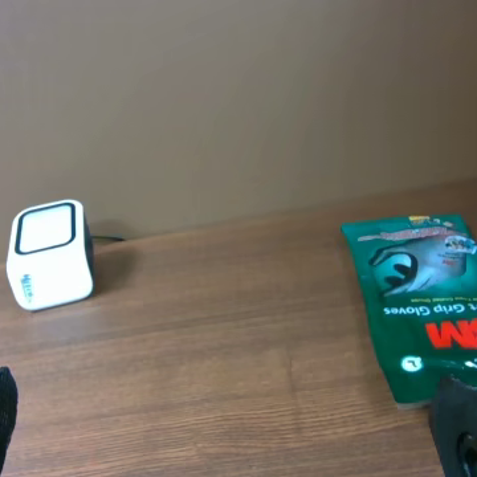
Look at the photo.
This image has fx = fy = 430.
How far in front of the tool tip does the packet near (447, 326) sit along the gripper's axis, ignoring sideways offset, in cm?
About 21.7 centimeters
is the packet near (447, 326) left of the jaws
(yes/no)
No
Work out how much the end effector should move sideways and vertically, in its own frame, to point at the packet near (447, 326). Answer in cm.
Right: 18.1 centimeters; down: 14.0 centimeters
